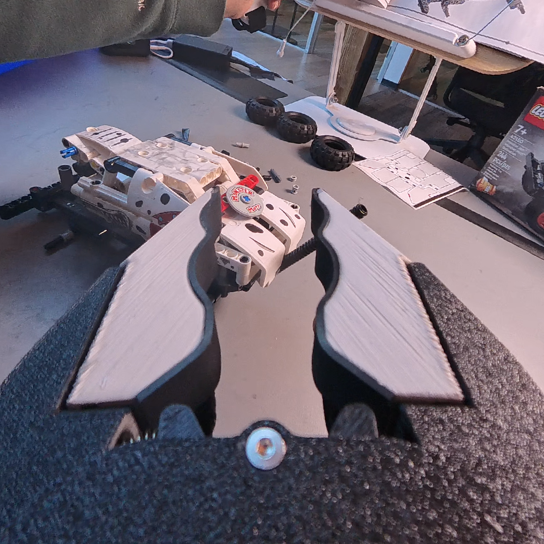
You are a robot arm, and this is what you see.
pixel (342, 258) or pixel (355, 130) farther away - pixel (355, 130)
pixel (105, 163) or pixel (322, 132) farther away - pixel (322, 132)
pixel (404, 84) or pixel (212, 90) farther away - pixel (404, 84)
lens-to-pixel (138, 95) distance - 44.0 cm
pixel (212, 90) → pixel (105, 163) length - 39.0 cm
